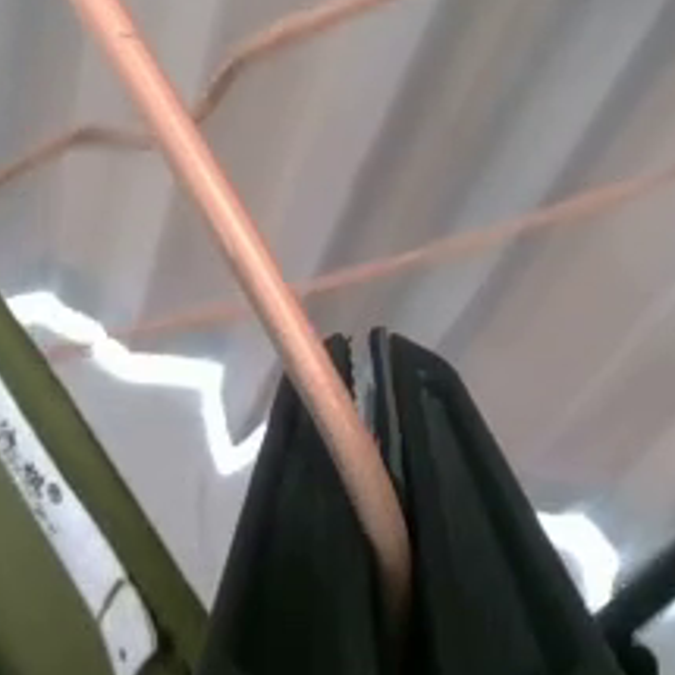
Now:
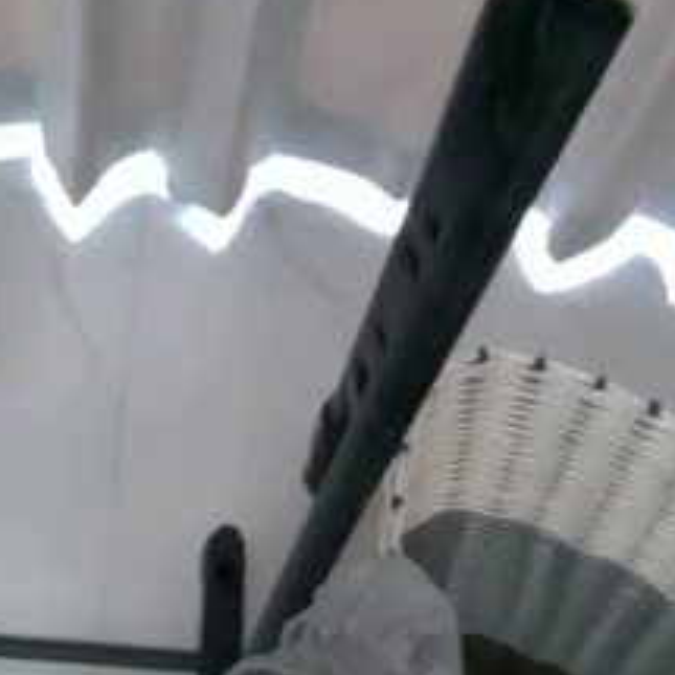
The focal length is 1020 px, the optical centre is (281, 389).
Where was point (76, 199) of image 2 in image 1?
[236, 429]
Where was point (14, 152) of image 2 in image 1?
[198, 374]
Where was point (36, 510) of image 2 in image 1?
out of view
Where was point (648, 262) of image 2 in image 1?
out of view
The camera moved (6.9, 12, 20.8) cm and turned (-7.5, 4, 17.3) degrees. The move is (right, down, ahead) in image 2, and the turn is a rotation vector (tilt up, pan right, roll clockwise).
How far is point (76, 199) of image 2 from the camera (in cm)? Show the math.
In image 1: (236, 429)
Lens distortion: small
With the camera's turn undone = (236, 429) rotated by (7.5, -4, -17.3) degrees = (159, 319)
Parallax in y = 319 - 199 = 120 px
Pixels from centre = 319 - 389 = -70 px
Depth = (focal length * move down - pixels from centre * move ahead) / parallax = (1020 * 12 - (-70) * 20.8) / 120 = (12240 - (-1456)) / 120 = 13696 / 120 = 114.1 cm
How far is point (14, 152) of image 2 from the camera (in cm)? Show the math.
In image 1: (198, 374)
Lens distortion: small
With the camera's turn undone = (198, 374) rotated by (7.5, -4, -17.3) degrees = (105, 278)
Parallax in y = 278 - 152 = 126 px
Pixels from centre = 278 - 389 = -111 px
Depth = (focal length * move down - pixels from centre * move ahead) / parallax = (1020 * 12 - (-111) * 20.8) / 126 = (12240 - (-2308.8)) / 126 = 14548.8 / 126 = 115.5 cm
